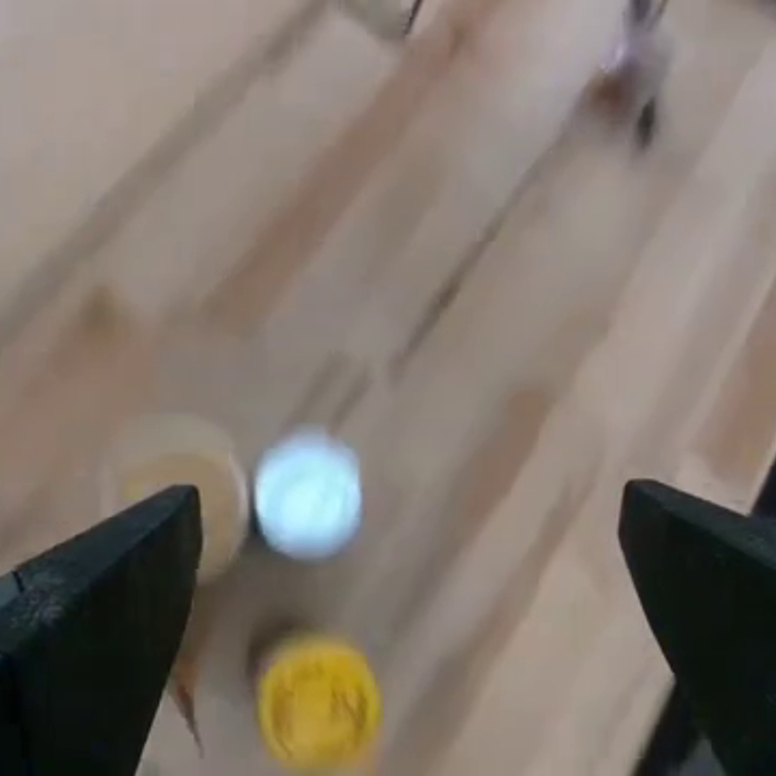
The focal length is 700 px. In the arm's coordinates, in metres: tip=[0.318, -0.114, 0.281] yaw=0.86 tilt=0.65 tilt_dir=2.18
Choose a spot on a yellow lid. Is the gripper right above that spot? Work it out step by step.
Yellow lid: pixel (315, 701)
Going straight down, the gripper lands at: (261, 568)
Gap right in the image ≈ 0.014 m
Gap up in the image ≈ -0.053 m
Image right, in the arm's axes = (cos(yaw), sin(yaw)) = (cos(0.86), sin(0.86)) = (0.652, 0.758)
Image up, in the arm's axes = (-sin(yaw), cos(yaw)) = (-0.758, 0.652)
Move = gap right × image right + gap up × image up = 0.014 × (0.652, 0.758) + (-0.053) × (-0.758, 0.652) = (0.049, -0.024) m
Goal = tip + move = (0.318, -0.114) + (0.049, -0.024) = (0.367, -0.138) m
Length of the move = √(0.049² + (-0.024)²) = 0.055 m
Lined up (within 0.02 m)? 0.055 ≥ 0.02, so no
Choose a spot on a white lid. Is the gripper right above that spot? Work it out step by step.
White lid: pixel (305, 494)
Going straight down, the gripper lands at: (261, 568)
Gap right in the image ≈ 0.008 m
Gap up in the image ≈ 0.026 m
Image right, in the arm's axes = (cos(yaw), sin(yaw)) = (cos(0.86), sin(0.86)) = (0.652, 0.758)
Image up, in the arm's axes = (-sin(yaw), cos(yaw)) = (-0.758, 0.652)
Move = gap right × image right + gap up × image up = 0.008 × (0.652, 0.758) + 0.026 × (-0.758, 0.652) = (-0.014, 0.023) m
Goal = tip + move = (0.318, -0.114) + (-0.014, 0.023) = (0.304, -0.091) m
Length of the move = √((-0.014)² + 0.023²) = 0.027 m
Lined up (within 0.02 m)? 0.027 ≥ 0.02, so no
